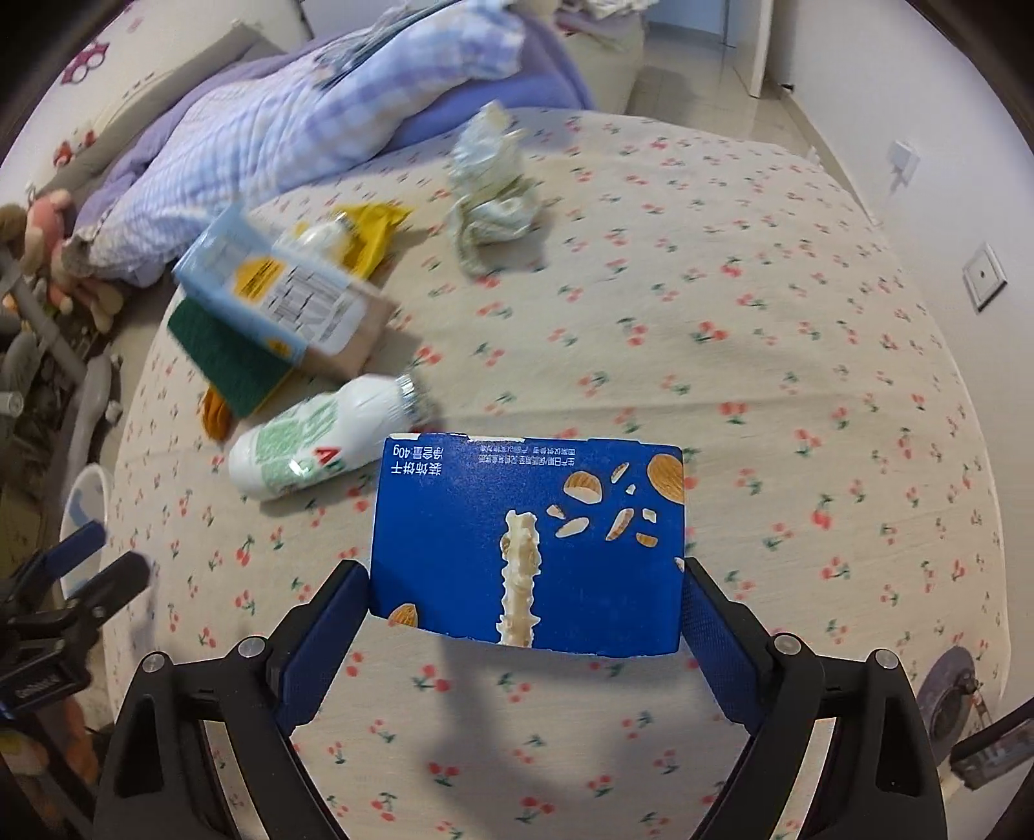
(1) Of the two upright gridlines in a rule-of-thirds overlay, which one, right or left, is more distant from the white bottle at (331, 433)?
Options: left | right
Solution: right
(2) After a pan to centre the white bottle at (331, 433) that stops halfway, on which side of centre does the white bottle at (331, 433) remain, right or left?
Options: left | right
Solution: left
